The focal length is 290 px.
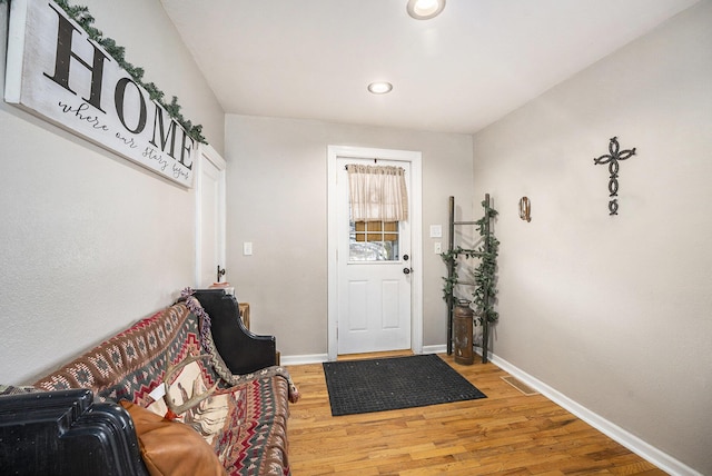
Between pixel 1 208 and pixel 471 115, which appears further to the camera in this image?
pixel 471 115

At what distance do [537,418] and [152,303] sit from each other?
2.58 meters

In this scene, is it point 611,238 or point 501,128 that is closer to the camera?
point 611,238

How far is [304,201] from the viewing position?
3021 mm

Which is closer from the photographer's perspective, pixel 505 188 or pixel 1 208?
pixel 1 208

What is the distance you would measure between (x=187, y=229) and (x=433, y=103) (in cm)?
227

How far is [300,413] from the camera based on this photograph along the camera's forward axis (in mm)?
2137

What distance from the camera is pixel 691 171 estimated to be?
156cm

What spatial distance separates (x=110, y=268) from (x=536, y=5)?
2.35 meters

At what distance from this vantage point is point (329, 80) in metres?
2.27

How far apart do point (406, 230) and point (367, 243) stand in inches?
18.5

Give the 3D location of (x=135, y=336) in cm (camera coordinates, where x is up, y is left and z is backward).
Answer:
(-37, 83, -110)

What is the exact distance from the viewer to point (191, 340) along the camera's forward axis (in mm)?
1563

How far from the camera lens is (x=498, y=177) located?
9.91 feet

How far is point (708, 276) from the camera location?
4.88 ft

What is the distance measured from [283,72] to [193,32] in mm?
604

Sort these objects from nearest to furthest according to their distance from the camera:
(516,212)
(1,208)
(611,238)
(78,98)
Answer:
1. (1,208)
2. (78,98)
3. (611,238)
4. (516,212)

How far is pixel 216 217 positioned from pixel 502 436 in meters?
2.81

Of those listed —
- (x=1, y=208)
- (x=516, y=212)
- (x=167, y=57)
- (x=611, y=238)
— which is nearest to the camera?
(x=1, y=208)

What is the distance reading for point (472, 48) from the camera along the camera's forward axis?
6.18ft

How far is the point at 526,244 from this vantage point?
8.75ft

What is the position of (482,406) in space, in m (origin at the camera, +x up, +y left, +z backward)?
(-1.29, -0.96, -2.24)

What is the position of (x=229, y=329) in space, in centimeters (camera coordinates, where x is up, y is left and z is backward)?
(-57, 78, -181)
